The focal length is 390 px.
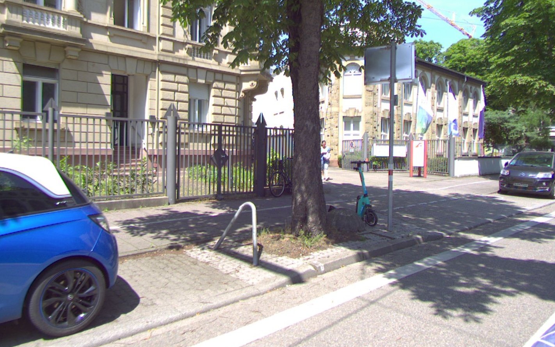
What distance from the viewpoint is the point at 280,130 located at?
38474 mm

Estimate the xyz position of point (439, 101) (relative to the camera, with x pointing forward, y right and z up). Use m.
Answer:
(33.50, 13.39, 5.83)

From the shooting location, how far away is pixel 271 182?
36.3 feet

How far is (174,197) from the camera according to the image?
30.1ft

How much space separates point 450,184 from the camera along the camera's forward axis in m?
17.0

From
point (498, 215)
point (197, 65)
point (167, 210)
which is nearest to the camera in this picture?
point (167, 210)

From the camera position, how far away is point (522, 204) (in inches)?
486

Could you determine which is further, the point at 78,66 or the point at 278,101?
the point at 278,101

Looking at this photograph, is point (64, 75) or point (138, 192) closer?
point (138, 192)

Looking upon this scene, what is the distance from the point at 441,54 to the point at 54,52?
50.6 metres

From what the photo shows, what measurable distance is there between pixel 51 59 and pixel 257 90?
32.3 ft

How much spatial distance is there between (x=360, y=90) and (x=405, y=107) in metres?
4.61

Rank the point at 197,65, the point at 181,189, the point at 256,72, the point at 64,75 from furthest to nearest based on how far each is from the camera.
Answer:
the point at 256,72 > the point at 197,65 > the point at 64,75 > the point at 181,189

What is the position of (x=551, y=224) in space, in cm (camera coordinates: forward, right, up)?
(909, 586, -102)

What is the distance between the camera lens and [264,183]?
36.9 feet

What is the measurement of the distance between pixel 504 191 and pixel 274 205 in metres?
10.5

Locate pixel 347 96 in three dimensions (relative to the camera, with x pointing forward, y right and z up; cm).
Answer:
(2648, 468, 504)

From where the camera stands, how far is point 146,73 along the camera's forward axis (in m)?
14.7

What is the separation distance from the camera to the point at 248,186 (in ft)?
42.8

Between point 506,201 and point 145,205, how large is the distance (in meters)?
10.7

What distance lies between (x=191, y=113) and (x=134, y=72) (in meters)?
3.26

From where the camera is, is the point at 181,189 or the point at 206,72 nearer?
the point at 181,189

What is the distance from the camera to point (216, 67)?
16577mm
